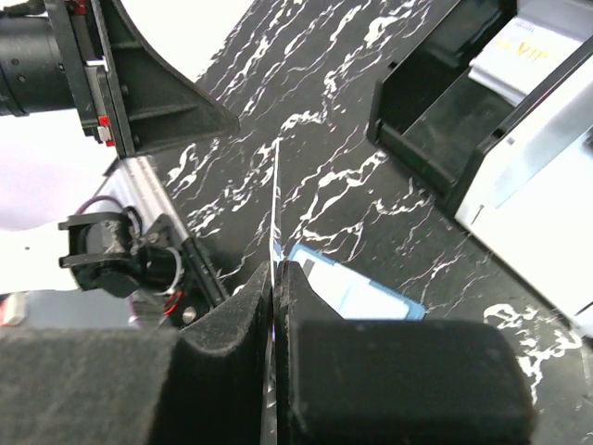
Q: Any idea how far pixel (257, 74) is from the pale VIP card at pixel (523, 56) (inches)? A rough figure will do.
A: 14 inches
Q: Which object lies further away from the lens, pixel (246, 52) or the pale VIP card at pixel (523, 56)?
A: pixel (246, 52)
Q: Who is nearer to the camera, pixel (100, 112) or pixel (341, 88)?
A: pixel (100, 112)
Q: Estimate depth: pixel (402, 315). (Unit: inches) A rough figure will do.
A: 13 inches
